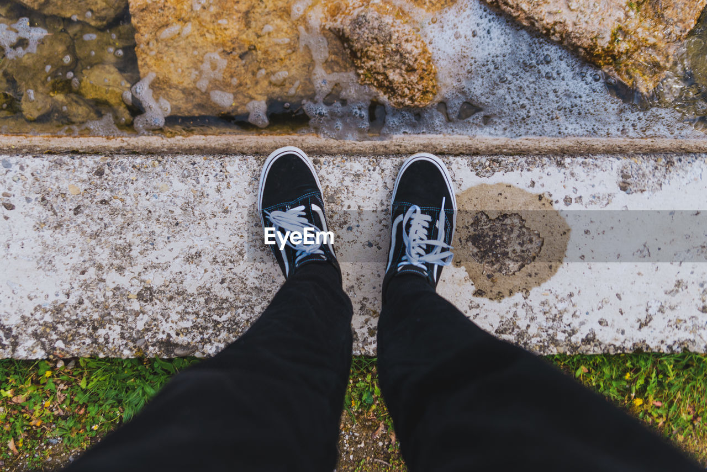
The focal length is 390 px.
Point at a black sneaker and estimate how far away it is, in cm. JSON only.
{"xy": [422, 220], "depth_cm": 64.2}
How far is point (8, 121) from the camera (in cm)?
70.8
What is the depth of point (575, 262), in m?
0.628
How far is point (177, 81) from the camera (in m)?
0.711
